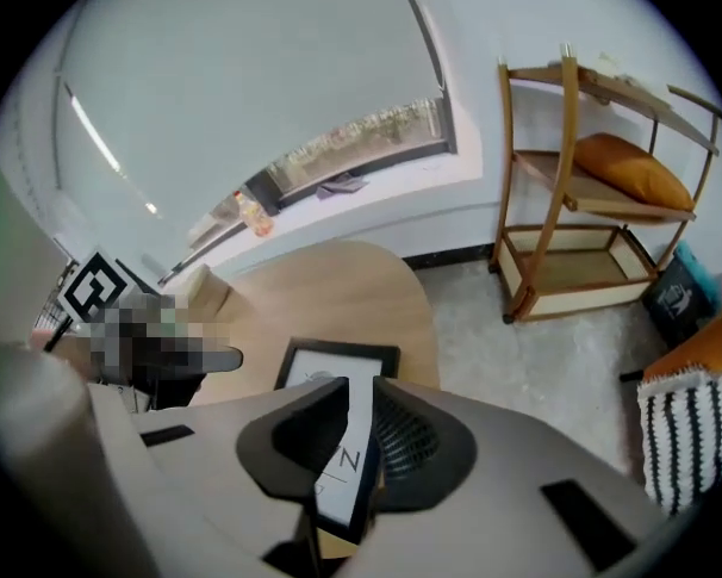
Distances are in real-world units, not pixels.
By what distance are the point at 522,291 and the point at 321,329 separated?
1.876ft

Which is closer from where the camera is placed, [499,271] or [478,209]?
[478,209]

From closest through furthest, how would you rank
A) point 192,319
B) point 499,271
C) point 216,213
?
point 192,319 < point 499,271 < point 216,213

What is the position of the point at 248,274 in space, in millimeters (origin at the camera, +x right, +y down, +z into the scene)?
(-325, -41, 470)

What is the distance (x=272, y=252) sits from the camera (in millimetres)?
803

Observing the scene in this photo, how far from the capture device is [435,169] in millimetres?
602

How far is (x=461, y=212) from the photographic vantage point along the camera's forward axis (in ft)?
1.921

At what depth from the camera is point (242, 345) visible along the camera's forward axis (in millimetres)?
302

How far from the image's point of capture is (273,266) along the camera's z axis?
428mm

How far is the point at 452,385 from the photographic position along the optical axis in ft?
1.722

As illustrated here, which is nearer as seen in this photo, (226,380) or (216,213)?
(226,380)

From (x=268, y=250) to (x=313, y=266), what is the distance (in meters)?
0.589

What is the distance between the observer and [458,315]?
0.658 meters

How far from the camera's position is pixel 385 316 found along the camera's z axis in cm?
22.3

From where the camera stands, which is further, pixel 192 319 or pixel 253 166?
pixel 253 166

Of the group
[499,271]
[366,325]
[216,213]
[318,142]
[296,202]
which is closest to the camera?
[366,325]

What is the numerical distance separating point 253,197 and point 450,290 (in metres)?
1.161

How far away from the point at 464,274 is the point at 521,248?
0.269 meters

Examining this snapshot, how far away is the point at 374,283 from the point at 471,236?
2.040 feet

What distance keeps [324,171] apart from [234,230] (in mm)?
788

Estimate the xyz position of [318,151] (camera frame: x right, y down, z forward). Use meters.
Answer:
(-0.228, -0.748, 0.828)

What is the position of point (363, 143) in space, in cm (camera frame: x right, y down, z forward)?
(1.8, -75.6, 78.7)

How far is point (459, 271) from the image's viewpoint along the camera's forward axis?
0.763 meters
